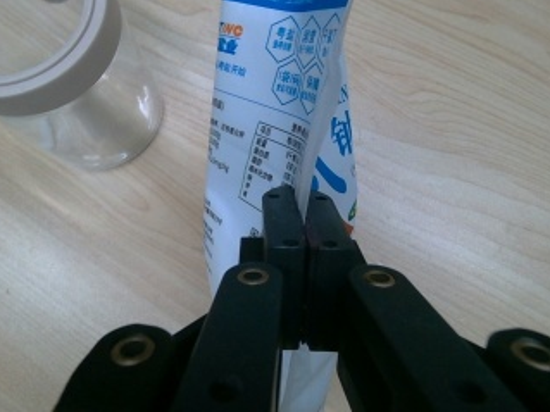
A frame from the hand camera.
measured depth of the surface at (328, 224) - 9.1 centimetres
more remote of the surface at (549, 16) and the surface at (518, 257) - the surface at (549, 16)
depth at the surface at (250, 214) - 14.6 centimetres
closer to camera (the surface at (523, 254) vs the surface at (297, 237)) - the surface at (297, 237)
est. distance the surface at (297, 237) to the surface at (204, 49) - 19.8 centimetres
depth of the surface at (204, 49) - 24.2 centimetres
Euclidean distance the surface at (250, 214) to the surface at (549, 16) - 25.9 centimetres
